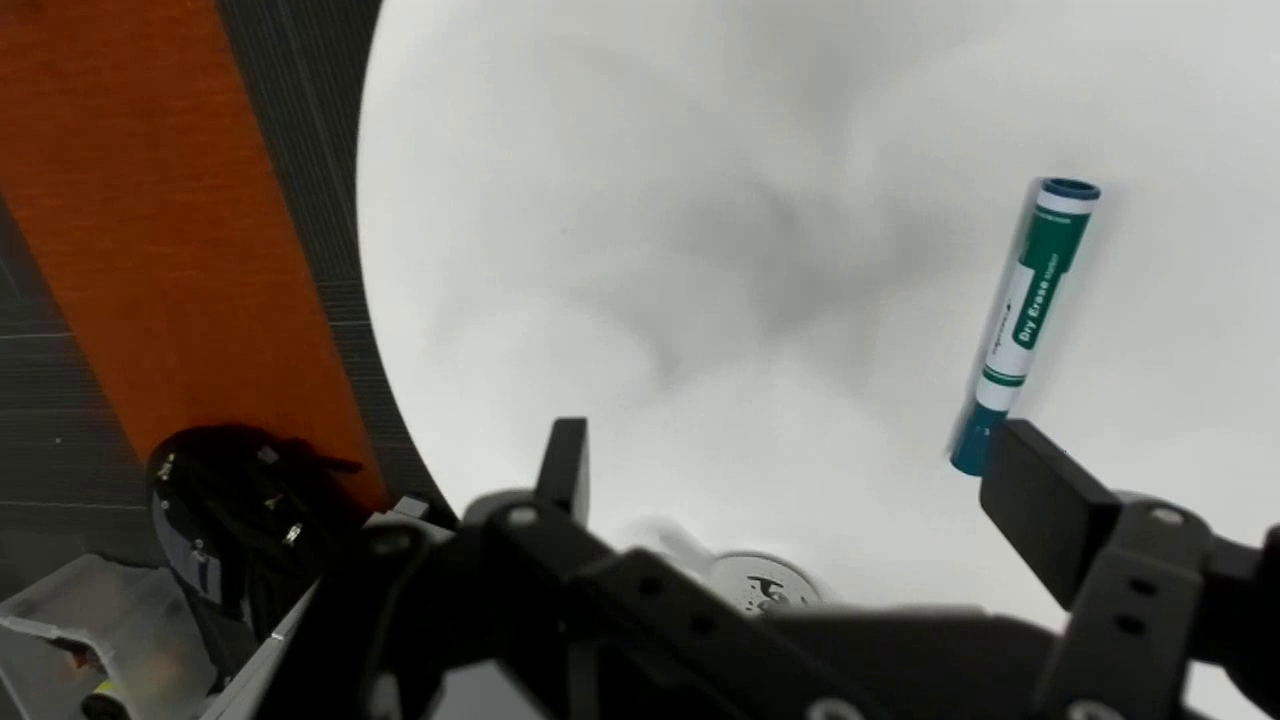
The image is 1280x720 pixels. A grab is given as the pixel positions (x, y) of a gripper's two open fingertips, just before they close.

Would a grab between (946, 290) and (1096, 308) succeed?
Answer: Yes

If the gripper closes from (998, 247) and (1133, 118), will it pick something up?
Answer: No

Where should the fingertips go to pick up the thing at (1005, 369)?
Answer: [[971, 284], [1071, 302]]

